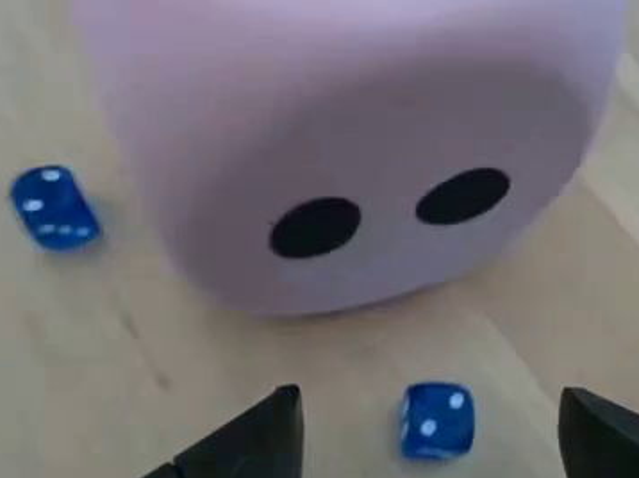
Q1. To widen the gap between the dice located at (x=49, y=198) and the pink die located at (x=354, y=131) by moving only the dice located at (x=49, y=198), should it be shoved right or left in the image?
A1. left

Q2. If your eyes travel down the frame, which of the small blue die located at (x=436, y=412) or the pink die located at (x=354, y=131) is the final one they meet?
A2. the small blue die

Q3. Turn this picture through a half turn: is the small blue die located at (x=436, y=412) then on the left or right of it?
A3. left

Q4. A list sorted from nearest to farthest from the camera puts the dice located at (x=49, y=198) before the pink die located at (x=354, y=131). Is that order correct or wrong?
A4. wrong

Q5. After a quarter turn to the left, which edge would the dice located at (x=49, y=198) be closer to, the top or bottom?
A5. bottom

Q6. Were both items moved onto the same ray from the camera without changing their distances, which would be the occluded one, the dice located at (x=49, y=198) or the pink die located at (x=354, y=131)?
A6. the dice

